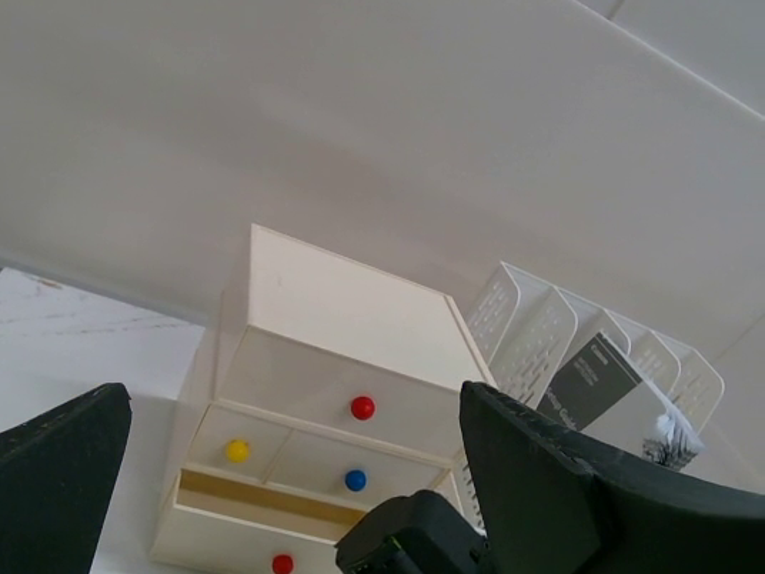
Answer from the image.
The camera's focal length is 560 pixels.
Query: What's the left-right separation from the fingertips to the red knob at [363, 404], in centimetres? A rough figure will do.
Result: 5 right
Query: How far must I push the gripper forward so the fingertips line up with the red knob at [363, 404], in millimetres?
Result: 151
